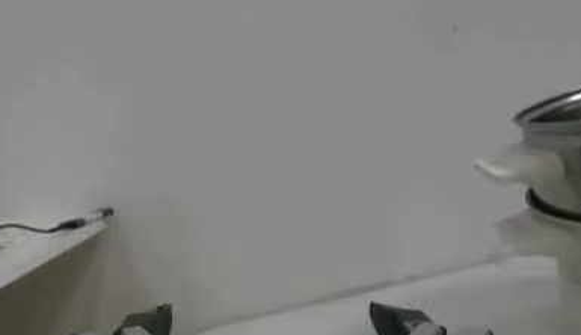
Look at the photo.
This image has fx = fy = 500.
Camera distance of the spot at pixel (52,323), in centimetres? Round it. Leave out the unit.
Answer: 76
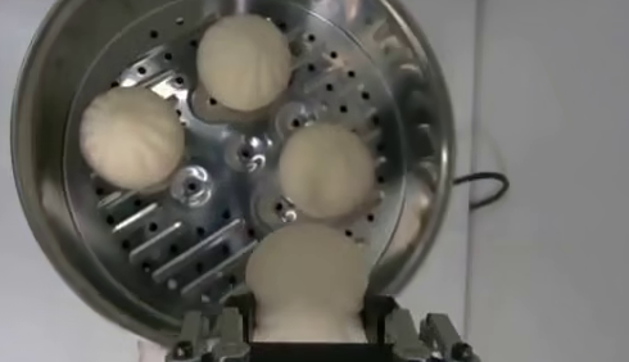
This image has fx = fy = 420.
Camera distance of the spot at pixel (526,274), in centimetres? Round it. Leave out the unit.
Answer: 54
